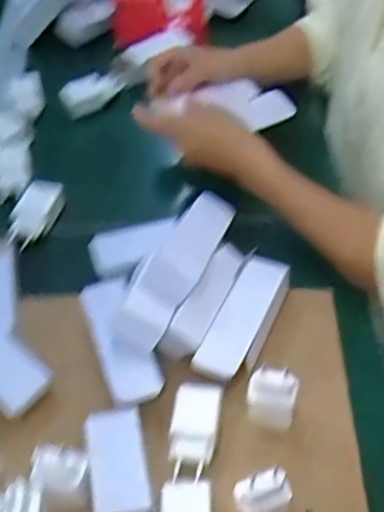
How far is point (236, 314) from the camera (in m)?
0.567
